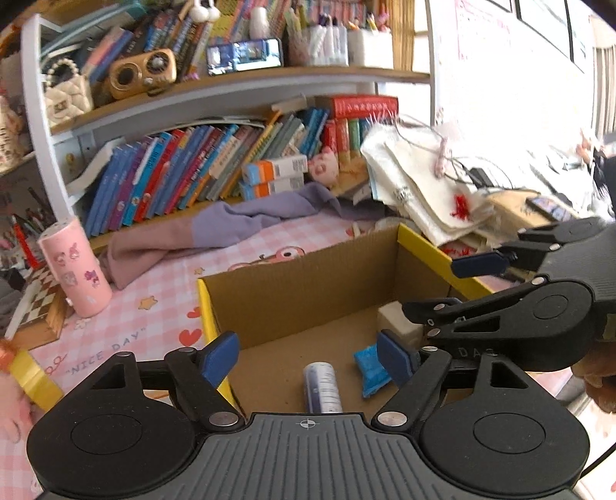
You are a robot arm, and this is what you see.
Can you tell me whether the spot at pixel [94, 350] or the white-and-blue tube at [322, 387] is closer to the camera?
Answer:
the white-and-blue tube at [322, 387]
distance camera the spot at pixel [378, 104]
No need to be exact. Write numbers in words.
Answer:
seventy centimetres
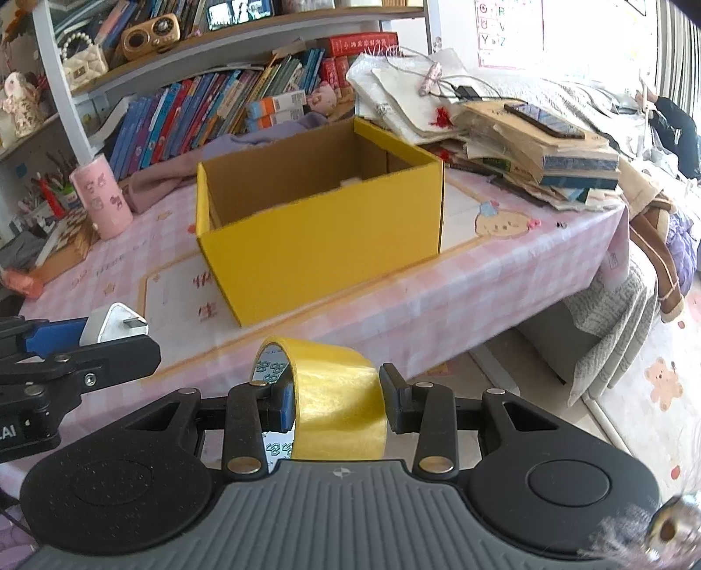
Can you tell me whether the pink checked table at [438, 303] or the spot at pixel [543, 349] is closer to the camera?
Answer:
the pink checked table at [438, 303]
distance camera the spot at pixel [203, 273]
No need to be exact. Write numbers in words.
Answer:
forty-one centimetres
